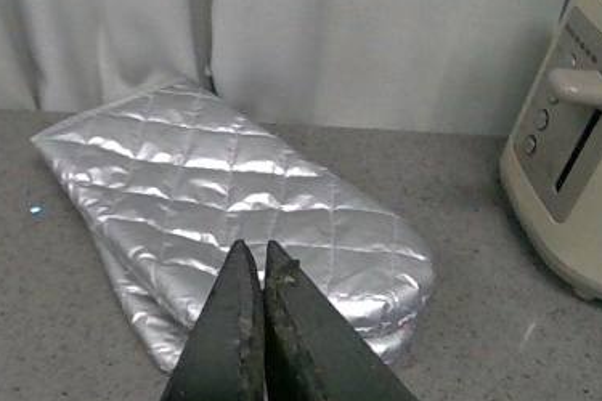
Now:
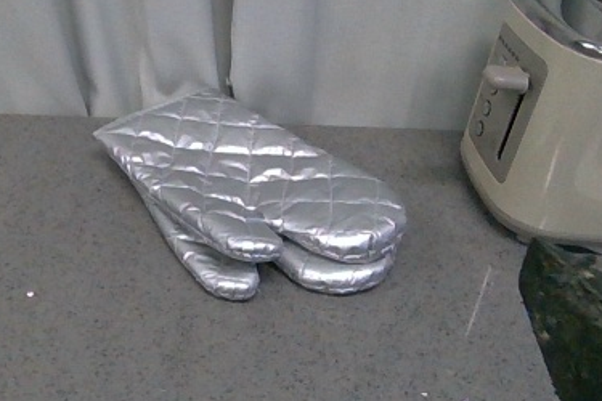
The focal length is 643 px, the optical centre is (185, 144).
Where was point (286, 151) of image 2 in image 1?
[277, 168]
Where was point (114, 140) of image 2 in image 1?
[56, 149]
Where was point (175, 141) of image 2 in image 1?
[135, 152]
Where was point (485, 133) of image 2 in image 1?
[539, 153]
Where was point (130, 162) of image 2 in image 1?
[73, 181]
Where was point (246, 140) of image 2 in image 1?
[226, 151]
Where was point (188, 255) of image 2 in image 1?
[139, 317]
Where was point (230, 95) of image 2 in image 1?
[210, 88]
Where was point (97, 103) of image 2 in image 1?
[46, 93]
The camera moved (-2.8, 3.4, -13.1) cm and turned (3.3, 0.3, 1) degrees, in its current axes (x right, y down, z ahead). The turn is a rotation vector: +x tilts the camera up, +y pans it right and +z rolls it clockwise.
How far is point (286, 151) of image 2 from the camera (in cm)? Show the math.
Match in image 1: (277, 168)
Lens distortion: small
Corrected for the turn = (277, 168) rotated by (-3.3, -0.3, -1) degrees = (275, 204)
Parallax in y = 204 - 151 = 53 px
Pixels from centre = 204 - 144 = 60 px
Depth = (focal length * move down - pixels from centre * move ahead) / parallax = (643 * 3.4 - 60 * (-13.1)) / 53 = (2186.2 - (-786)) / 53 = 2972.2 / 53 = 56.1 cm
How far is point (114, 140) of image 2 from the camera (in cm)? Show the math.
Match in image 1: (56, 149)
Lens distortion: small
Corrected for the turn = (56, 149) rotated by (-3.3, -0.3, -1) degrees = (53, 188)
Parallax in x = 53 - 114 = -61 px
Pixels from centre = 53 - 185 = -132 px
Depth = (focal length * move right - pixels from centre * move ahead) / parallax = (643 * (-2.8) - (-132) * (-13.1)) / (-61) = (-1800.4 - 1729.2) / (-61) = -3529.6 / (-61) = 57.9 cm
